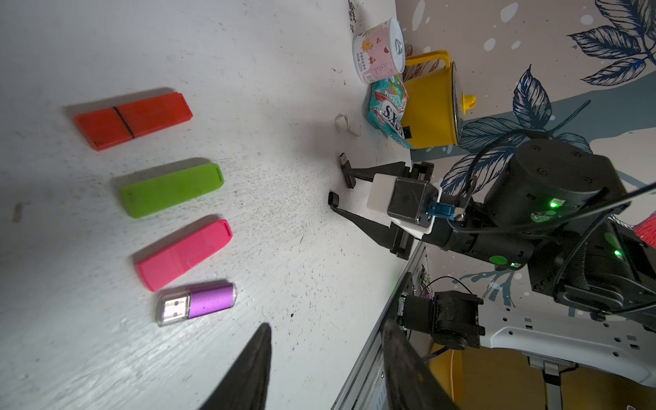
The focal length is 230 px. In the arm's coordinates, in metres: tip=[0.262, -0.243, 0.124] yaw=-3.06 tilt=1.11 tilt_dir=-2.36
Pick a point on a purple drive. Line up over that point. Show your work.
Purple drive: at (211, 301)
Going straight down, the gripper lands at: (197, 297)
Offset right in the image ≈ 0.010 m
Offset up in the image ≈ -0.005 m
Image right, in the arm's axes = (cos(yaw), sin(yaw)) = (cos(-3.06), sin(-3.06)) = (-0.997, -0.082)
Image up, in the arm's axes = (-sin(yaw), cos(yaw)) = (0.082, -0.997)
Move = offset right × image right + offset up × image up = 0.010 × (-0.997, -0.082) + (-0.005) × (0.082, -0.997) = (-0.010, 0.004) m
New position = tip + move = (0.262, -0.243) + (-0.010, 0.004) = (0.252, -0.239) m
Length of the move = √((-0.010)² + 0.004²) = 0.011 m
Already lined up (within 0.02 m)? 0.011 < 0.02, so yes
